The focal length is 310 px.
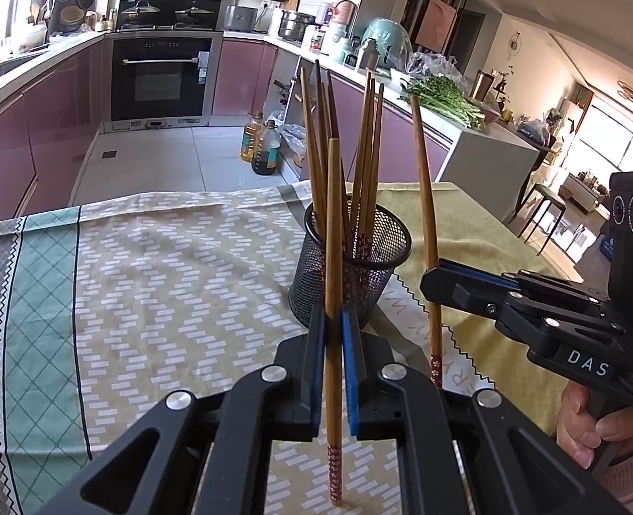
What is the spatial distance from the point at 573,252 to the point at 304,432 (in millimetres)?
4844

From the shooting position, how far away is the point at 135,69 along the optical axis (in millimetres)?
1608

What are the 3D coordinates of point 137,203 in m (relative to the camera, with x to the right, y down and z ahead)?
(-0.213, -0.059, 0.319)

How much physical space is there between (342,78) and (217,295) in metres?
1.219

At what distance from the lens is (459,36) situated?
3.194m

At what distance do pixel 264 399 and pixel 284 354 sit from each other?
0.078ft

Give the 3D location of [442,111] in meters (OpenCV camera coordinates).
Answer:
(0.383, -0.438, 0.809)

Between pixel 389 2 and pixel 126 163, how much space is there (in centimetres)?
194.0

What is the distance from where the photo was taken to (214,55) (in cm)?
180.3

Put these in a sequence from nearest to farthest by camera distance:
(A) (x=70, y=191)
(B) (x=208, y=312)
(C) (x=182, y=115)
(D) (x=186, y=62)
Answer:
(B) (x=208, y=312), (A) (x=70, y=191), (D) (x=186, y=62), (C) (x=182, y=115)

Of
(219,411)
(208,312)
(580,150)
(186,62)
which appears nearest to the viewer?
(219,411)

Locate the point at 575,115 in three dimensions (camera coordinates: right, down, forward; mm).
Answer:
(5713, -3007, 4469)

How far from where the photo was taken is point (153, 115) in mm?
1942

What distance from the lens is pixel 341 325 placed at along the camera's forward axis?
12.1 centimetres

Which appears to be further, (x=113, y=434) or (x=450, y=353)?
(x=450, y=353)

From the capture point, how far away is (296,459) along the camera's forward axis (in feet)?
0.612

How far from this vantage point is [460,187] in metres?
0.881

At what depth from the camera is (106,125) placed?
1.774 metres

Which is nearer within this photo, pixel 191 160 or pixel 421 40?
pixel 191 160

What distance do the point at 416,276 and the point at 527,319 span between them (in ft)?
0.831

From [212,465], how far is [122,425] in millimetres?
183

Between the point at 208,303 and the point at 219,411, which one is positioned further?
the point at 208,303

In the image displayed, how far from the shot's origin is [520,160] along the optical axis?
96.2 centimetres
